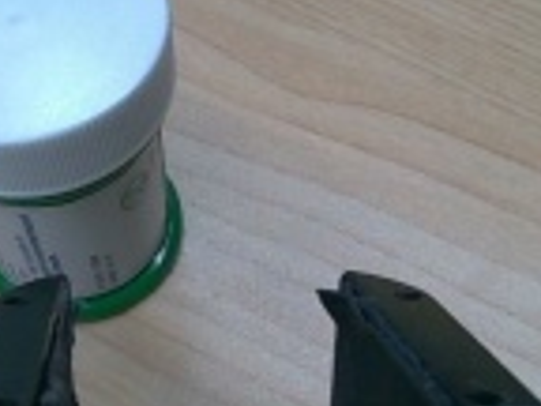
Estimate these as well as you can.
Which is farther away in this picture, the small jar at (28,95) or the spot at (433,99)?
The spot at (433,99), by depth.
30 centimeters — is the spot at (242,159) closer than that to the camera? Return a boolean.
true
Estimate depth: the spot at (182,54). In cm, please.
It's roughly 17.7 centimeters from the lens.
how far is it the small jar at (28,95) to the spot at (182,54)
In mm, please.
My estimate is 79 millimeters.
